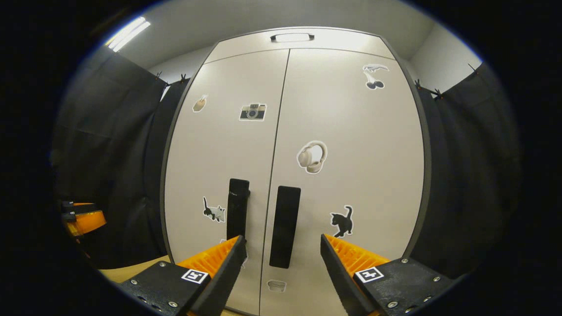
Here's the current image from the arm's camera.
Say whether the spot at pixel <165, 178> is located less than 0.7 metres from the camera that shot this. yep
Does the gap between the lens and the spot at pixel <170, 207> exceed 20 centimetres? yep
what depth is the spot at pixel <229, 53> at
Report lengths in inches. Depth: 13.3 inches.
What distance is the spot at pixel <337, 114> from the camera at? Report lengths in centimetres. 24.0 centimetres from the camera.
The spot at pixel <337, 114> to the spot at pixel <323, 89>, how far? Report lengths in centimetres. Estimated: 6.3 centimetres.
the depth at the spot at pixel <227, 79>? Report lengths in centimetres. 31.0 centimetres from the camera.
